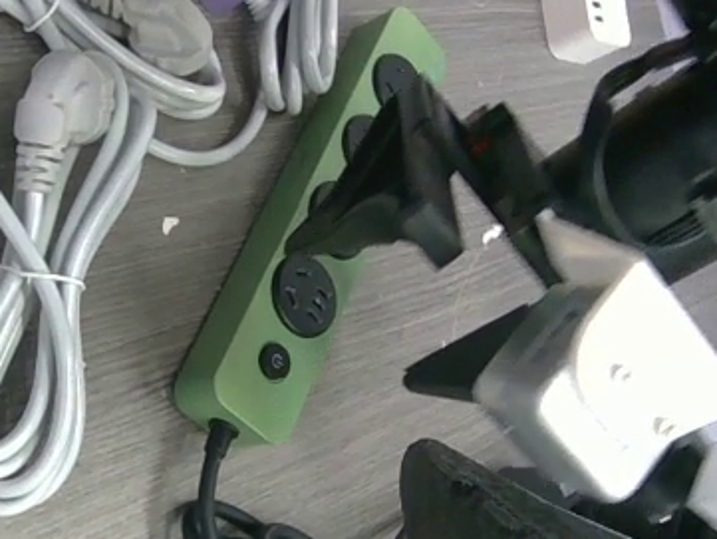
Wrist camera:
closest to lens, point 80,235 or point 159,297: point 80,235
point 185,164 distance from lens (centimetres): 38.1
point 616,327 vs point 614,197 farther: point 614,197
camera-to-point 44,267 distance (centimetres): 28.7
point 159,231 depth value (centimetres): 36.9
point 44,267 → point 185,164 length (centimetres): 10.9
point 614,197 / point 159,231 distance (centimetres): 18.4
